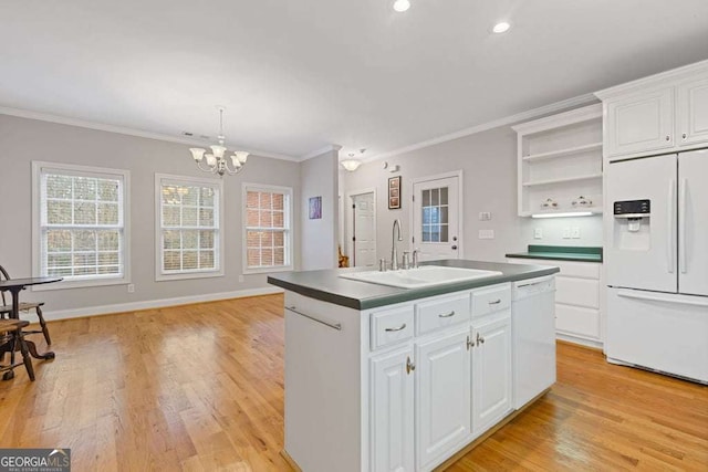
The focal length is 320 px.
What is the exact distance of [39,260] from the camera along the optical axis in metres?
4.23

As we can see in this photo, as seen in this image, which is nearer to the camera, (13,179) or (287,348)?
(287,348)

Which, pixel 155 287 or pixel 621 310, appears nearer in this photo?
pixel 621 310

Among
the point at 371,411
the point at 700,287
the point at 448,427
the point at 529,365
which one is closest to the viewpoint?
the point at 371,411

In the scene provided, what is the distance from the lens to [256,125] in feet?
15.2

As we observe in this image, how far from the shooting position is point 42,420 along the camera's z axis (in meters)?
2.03

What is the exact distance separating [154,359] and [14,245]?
2839mm

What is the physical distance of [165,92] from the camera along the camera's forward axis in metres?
3.53

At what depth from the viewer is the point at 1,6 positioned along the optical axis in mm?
2201

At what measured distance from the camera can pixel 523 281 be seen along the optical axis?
203 cm

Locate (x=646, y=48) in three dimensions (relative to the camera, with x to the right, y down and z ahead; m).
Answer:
(2.42, -1.55, 2.68)

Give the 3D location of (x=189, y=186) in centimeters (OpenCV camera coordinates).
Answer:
(-275, -83, 543)

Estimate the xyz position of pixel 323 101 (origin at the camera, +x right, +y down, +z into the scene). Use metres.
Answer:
(-0.36, -1.58, 3.80)

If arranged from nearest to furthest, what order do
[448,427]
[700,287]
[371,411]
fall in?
[371,411]
[448,427]
[700,287]

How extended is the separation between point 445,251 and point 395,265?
10.8 feet

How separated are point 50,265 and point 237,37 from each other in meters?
4.16

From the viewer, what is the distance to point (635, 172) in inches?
111

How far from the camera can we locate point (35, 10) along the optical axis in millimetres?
2250

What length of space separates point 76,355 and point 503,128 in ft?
18.1

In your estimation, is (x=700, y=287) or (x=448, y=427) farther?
(x=700, y=287)

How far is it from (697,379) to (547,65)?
112 inches

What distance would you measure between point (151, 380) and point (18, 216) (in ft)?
11.0

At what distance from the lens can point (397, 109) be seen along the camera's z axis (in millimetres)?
4074
